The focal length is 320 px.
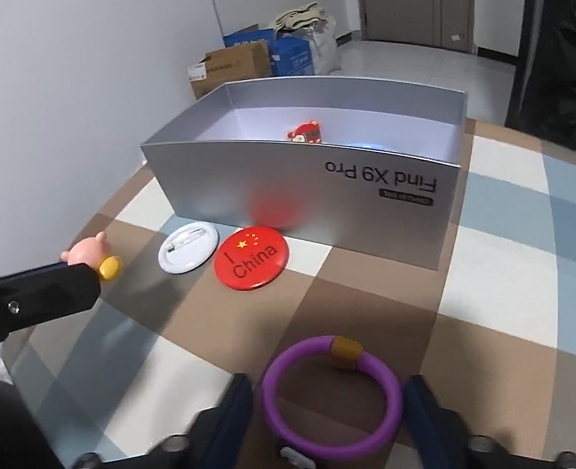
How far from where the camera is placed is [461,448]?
0.058 metres

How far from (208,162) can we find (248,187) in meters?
0.027

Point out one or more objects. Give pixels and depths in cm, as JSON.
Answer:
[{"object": "checkered counter", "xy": [528, 275], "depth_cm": 13.2}, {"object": "open-topped silver box", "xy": [312, 197], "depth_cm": 15.3}]

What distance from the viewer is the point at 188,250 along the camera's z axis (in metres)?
0.194

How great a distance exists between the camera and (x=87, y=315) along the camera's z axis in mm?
179

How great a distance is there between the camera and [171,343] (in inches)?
5.92

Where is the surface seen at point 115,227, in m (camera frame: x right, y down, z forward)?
(-0.145, -0.013, 0.240)

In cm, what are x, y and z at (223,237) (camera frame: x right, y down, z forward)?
(-4.1, 0.1, 19.8)

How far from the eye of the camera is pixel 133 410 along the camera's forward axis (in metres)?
0.127

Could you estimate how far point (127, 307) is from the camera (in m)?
0.176

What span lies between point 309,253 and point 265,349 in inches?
2.32

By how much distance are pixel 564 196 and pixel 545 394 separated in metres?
0.157

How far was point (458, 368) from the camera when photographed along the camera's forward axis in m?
0.110

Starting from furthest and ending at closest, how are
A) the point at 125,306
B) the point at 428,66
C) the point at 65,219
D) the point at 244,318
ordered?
1. the point at 428,66
2. the point at 65,219
3. the point at 125,306
4. the point at 244,318

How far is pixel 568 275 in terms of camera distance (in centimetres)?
12.4

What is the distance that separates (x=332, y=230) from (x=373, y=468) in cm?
11.4

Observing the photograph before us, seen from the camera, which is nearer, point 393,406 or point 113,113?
point 393,406
